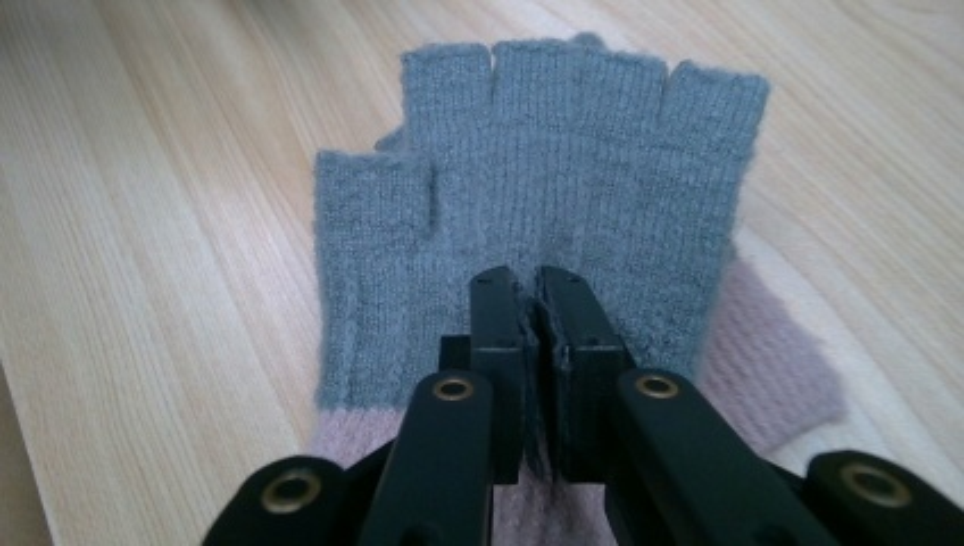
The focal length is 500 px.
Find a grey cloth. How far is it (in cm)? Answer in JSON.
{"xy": [564, 164], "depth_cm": 11.7}
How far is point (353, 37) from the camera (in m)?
0.201
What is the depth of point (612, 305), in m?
0.114
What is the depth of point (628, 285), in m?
0.114
